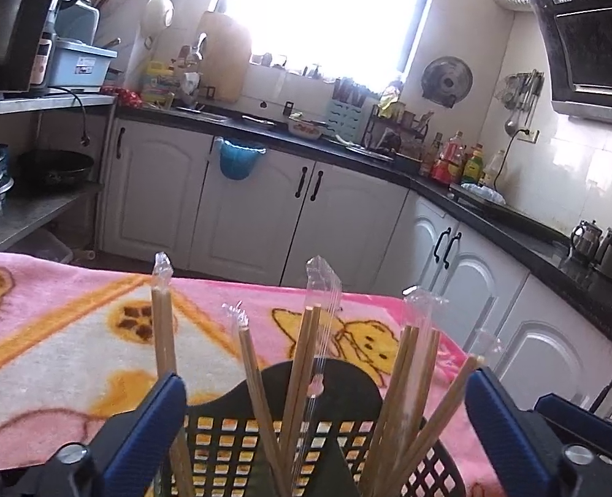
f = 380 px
### am i right that point (153, 424) is further from camera than the pink bear blanket at (14, 379)
(A) Yes
(B) No
(B)

### 200 centimeters: is point (606, 279) farther than that from the camera?
(A) No
(B) Yes
(A)

### How far is point (242, 88) from where the picture was taken?
(A) 287.7 centimeters
(B) 187.2 centimeters
(C) 121.9 centimeters
(B)

